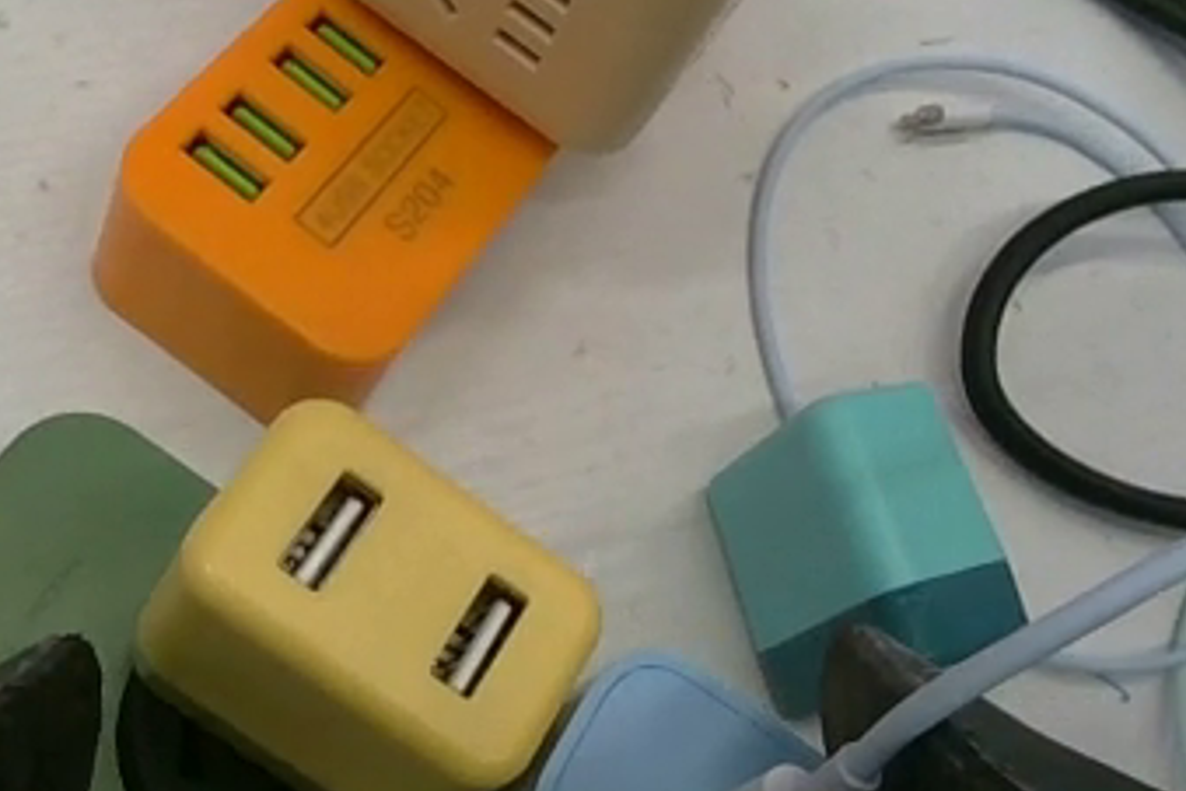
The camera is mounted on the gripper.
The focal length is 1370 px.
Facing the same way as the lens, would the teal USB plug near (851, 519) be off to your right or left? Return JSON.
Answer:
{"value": "right"}
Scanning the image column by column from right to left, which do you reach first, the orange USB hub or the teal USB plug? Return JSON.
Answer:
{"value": "the teal USB plug"}
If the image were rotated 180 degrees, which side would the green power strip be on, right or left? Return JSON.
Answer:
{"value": "right"}
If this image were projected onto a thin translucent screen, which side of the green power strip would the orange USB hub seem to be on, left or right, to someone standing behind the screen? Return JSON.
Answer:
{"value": "left"}
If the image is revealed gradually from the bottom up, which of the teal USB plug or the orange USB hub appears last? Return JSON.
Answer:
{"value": "the orange USB hub"}
